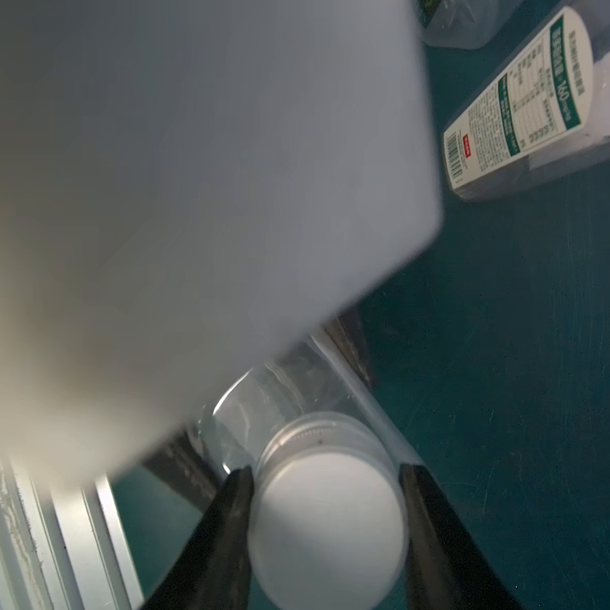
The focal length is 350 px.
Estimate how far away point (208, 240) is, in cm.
3.5
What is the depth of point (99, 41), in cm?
2.9
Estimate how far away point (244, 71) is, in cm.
3.1
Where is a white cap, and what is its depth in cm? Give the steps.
Position in the image: (330, 522)
Opposite edges: (250, 517), (405, 517)
Apparent size = 405 - 250 = 155 px
Actual size ≈ 3.6 cm
Distance from the camera = focal length × actual size / apparent size = 350 × 3.6 / 155 = 8.1 cm
